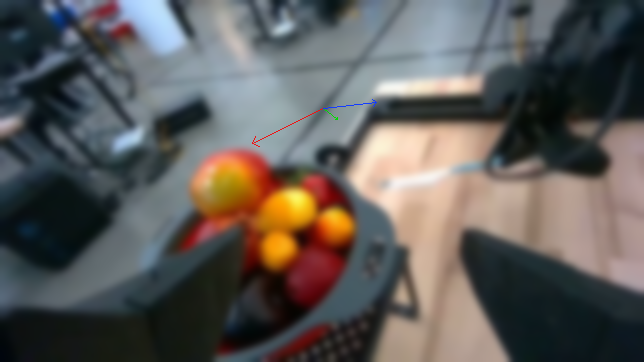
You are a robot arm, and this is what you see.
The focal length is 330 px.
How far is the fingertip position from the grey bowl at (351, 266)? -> 4.8 inches.
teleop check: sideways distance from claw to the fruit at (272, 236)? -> 2.0 inches to the left.
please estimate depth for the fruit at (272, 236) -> 9.9 inches.
